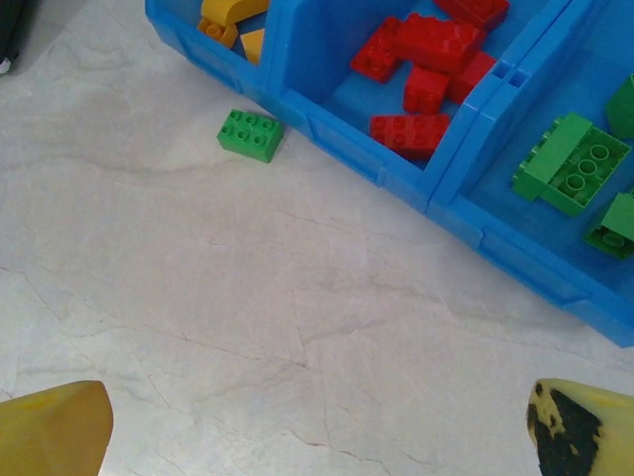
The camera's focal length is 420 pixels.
I'd like the distance from the camera to pixel [113, 122]. Answer in millimeters. Reply in plain English. Answer: The estimated depth of pixel [113, 122] from the camera is 413 mm.
I'd like the distance from the camera to pixel [426, 260]. Answer in millimeters. Reply in plain English. Answer: The estimated depth of pixel [426, 260] from the camera is 330 mm.
I'd like the distance from the camera to pixel [146, 112]. Answer in millimeters. Reply in plain English. Answer: The estimated depth of pixel [146, 112] from the camera is 412 mm.
I'd like the distance from the camera to pixel [159, 188]. Answer in millimeters. Reply in plain English. Answer: The estimated depth of pixel [159, 188] from the camera is 381 mm.
I'd like the distance from the camera to pixel [298, 122]. Answer in millimeters. Reply in plain English. Answer: The estimated depth of pixel [298, 122] from the camera is 334 mm.
I'd like the distance from the camera to pixel [619, 149]. Answer in millimeters. Reply in plain English. Answer: The estimated depth of pixel [619, 149] from the camera is 318 mm.
How far does the camera sit from pixel [390, 130] (millimeters)? Reply in plain English. Answer: Pixel [390, 130] sits 347 mm from the camera.
